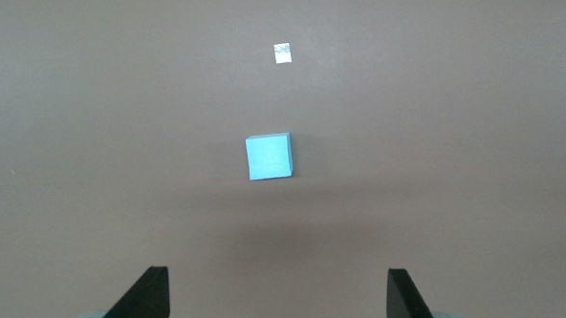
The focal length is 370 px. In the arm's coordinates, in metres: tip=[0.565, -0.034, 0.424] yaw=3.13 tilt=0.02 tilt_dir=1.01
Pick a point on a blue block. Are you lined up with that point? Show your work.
Blue block: at (269, 151)
Going straight down, the gripper lands at: (299, 147)
Error right in the image ≈ -0.044 m
Error up in the image ≈ 0.001 m
Image right, in the arm's axes = (cos(yaw), sin(yaw)) = (cos(3.13), sin(3.13)) = (-1.000, 0.012)
Image up, in the arm's axes = (-sin(yaw), cos(yaw)) = (-0.012, -1.000)
Move = error right * image right + error up * image up = -0.044 * (-1.000, 0.012) + 0.001 * (-0.012, -1.000) = (0.044, -0.002) m
New position = tip + move = (0.565, -0.034) + (0.044, -0.002) = (0.609, -0.036) m
Distance to move = sqrt(0.044^2 + (-0.002)^2) = 0.044 m
Lined up (within 0.02 m)? 0.044 >= 0.02, so no
